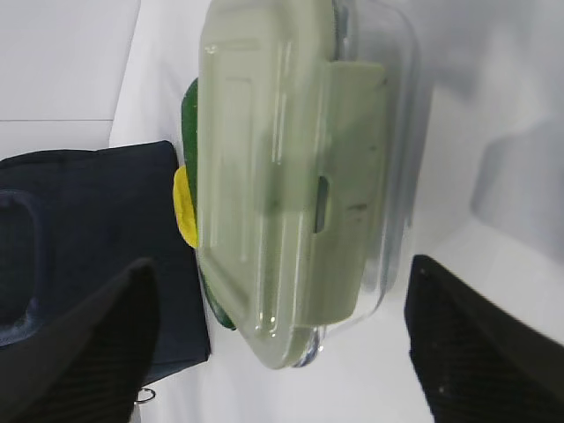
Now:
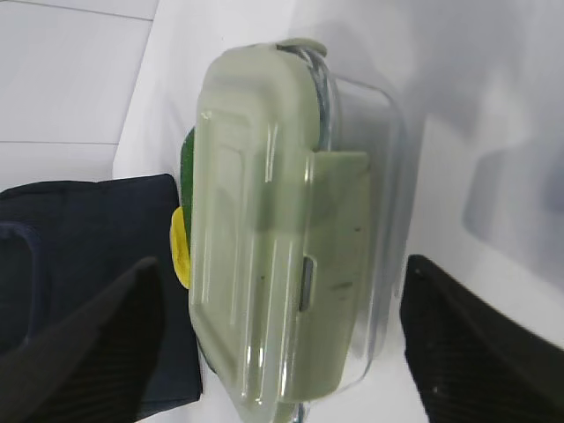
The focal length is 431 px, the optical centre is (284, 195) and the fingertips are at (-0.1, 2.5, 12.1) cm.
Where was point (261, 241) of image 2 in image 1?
[273, 168]
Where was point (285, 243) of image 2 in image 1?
[299, 164]
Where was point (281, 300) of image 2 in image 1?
[295, 224]
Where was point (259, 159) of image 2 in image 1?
[270, 81]
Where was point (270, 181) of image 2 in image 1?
[283, 102]
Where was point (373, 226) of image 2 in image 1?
[387, 148]
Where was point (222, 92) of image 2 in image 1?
[227, 21]
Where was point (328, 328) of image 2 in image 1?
[343, 251]
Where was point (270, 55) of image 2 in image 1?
out of view
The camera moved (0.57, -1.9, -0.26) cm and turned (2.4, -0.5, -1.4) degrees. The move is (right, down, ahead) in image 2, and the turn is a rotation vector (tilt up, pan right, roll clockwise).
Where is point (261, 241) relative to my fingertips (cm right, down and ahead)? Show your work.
Match in image 1: (273, 168)
Lens distortion: small
Without the rotation = (273, 168) rotated by (-2.4, 0.5, 1.4) degrees = (277, 186)
Disparity in y = 186 - 241 = -55 px
Pixels from centre = 186 - 195 = -9 px
Depth = (focal length * move down - pixels from centre * move ahead) / disparity = (431 * (-1.9) - (-9) * (-0.26)) / (-55) = (-818.9 - 2.34) / (-55) = -821.24 / (-55) = 14.9 cm
Right of the camera = (x - centre x) * depth / focal length = (261 - 284) * 14.9 / 431 = -0.8 cm
Down from the camera = (y - centre y) * depth / focal length = (241 - 195) * 14.9 / 431 = 1.6 cm
Offset = (right, down, depth) - fingertips = (-0.8, 1.6, 14.9) - (-0.1, 2.5, 12.1) = (-0.7, -0.9, 2.8) cm
Is that point where the fingertips would close? no
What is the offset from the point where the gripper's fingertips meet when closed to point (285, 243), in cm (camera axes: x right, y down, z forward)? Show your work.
Match in image 1: (299, 164)
Lens distortion: small
Without the rotation = (299, 164) rotated by (-2.4, 0.5, 1.4) degrees = (303, 183)
Disparity in y = 183 - 243 = -60 px
Pixels from centre = 183 - 195 = -12 px
Depth = (focal length * move down - pixels from centre * move ahead) / disparity = (431 * (-1.9) - (-12) * (-0.26)) / (-60) = (-818.9 - 3.12) / (-60) = -822.02 / (-60) = 13.7 cm
Right of the camera = (x - centre x) * depth / focal length = (285 - 284) * 13.7 / 431 = 0.0 cm
Down from the camera = (y - centre y) * depth / focal length = (243 - 195) * 13.7 / 431 = 1.5 cm
Offset = (right, down, depth) - fingertips = (0.0, 1.5, 13.7) - (-0.1, 2.5, 12.1) = (0.1, -1.0, 1.6) cm
Is that point where the fingertips would close? no
